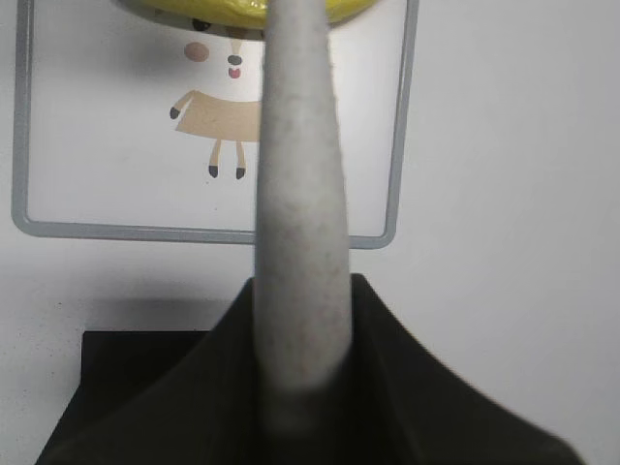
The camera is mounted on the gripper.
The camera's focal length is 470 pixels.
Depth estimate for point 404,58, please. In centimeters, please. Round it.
about 30 centimeters

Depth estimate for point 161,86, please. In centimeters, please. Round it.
about 27 centimeters

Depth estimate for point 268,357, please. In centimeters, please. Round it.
about 9 centimeters

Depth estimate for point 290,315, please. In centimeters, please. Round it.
about 8 centimeters

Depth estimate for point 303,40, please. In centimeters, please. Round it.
about 9 centimeters

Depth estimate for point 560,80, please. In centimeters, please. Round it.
about 32 centimeters

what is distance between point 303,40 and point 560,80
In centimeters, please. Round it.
about 29 centimeters

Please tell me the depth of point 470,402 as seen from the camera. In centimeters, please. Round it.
about 7 centimeters

